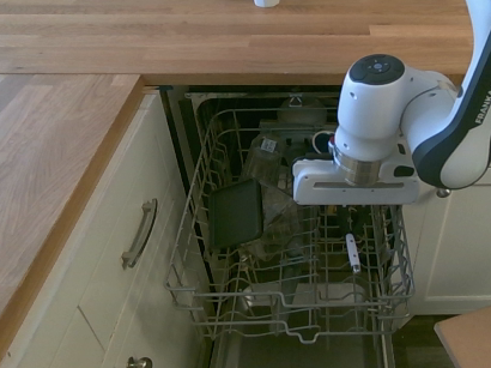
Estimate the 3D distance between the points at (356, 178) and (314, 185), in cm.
7.6
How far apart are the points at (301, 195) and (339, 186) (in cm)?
6.1
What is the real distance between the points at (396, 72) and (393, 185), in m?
0.210
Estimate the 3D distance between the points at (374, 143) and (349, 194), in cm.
13.1
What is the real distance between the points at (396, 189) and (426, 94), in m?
0.186
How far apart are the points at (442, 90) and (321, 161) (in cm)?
20.5
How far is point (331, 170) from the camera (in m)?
0.707
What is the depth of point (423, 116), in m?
0.597
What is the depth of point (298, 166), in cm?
71.3
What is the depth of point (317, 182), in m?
0.722
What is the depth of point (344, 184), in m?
0.726
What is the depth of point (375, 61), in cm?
61.8
